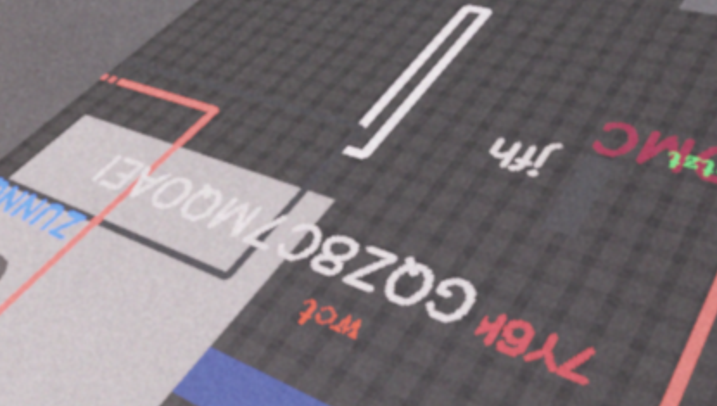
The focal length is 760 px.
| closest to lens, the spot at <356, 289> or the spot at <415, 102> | The spot at <356, 289> |
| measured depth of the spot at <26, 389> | 188 millimetres |
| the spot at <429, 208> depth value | 212 millimetres |
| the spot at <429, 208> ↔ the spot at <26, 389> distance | 115 millimetres |
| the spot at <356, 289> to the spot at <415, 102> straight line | 77 millimetres |
